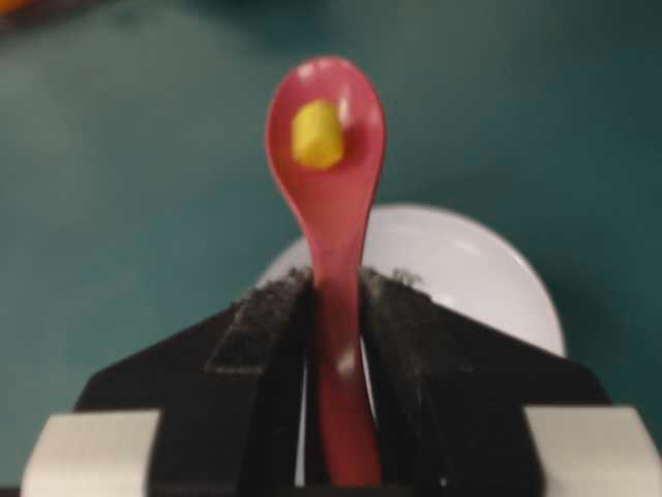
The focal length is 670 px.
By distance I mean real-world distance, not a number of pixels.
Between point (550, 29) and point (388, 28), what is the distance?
0.373 ft

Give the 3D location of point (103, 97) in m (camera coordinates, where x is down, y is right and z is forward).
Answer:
(-0.131, -0.182, 0.548)

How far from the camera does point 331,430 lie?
0.141 meters

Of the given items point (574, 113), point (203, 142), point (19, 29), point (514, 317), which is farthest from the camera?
point (19, 29)

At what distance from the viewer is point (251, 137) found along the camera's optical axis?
1.570 feet

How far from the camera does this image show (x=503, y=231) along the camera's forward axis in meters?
0.385

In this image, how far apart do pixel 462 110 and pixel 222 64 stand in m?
0.199

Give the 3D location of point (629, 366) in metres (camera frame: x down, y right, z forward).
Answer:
(0.053, 0.149, 0.330)

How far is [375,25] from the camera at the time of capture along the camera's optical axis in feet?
1.624

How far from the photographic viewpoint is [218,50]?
0.534m

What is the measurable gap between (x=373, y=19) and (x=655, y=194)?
0.791 feet

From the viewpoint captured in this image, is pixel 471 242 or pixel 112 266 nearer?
pixel 471 242

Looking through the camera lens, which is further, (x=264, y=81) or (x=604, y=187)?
(x=264, y=81)

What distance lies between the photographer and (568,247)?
36.9 centimetres

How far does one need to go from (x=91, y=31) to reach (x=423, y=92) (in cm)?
32.3

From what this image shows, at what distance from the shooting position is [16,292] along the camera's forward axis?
47.2 cm

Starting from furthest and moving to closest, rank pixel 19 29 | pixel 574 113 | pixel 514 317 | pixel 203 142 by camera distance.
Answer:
pixel 19 29 > pixel 203 142 > pixel 574 113 > pixel 514 317

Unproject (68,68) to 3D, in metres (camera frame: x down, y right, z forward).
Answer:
(-0.164, -0.223, 0.581)

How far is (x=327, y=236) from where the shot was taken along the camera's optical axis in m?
0.167

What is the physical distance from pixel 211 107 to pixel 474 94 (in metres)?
0.195

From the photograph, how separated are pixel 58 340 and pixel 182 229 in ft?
0.355

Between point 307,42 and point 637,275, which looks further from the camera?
point 307,42

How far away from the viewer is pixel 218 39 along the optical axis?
0.540 metres
